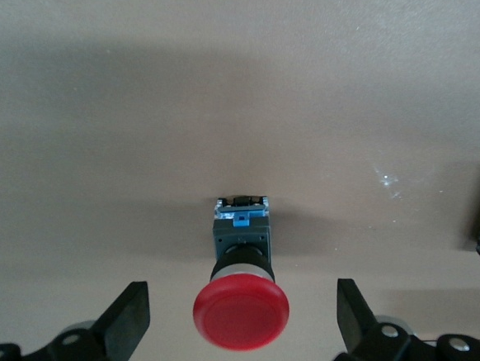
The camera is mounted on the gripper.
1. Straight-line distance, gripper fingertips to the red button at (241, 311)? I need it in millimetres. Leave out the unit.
42
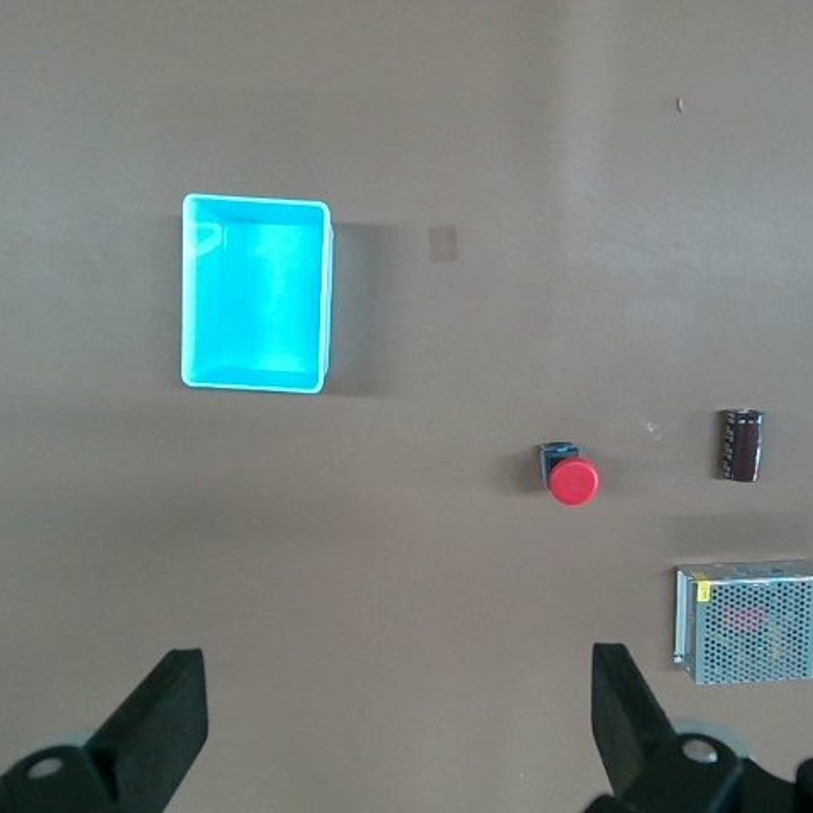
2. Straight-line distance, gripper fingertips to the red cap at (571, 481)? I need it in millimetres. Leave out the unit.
370
